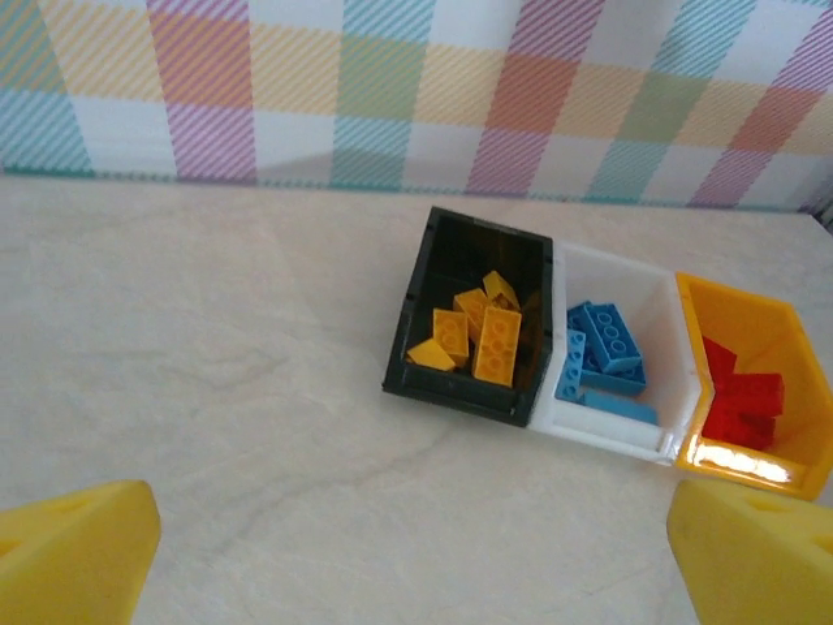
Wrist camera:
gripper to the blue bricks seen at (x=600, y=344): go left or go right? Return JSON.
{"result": "right"}

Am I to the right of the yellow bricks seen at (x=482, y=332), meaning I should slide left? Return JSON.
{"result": false}

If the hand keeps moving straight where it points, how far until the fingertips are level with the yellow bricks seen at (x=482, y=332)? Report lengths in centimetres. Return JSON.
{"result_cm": 31.6}

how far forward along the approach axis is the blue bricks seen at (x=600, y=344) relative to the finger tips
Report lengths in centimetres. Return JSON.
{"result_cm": 32.3}

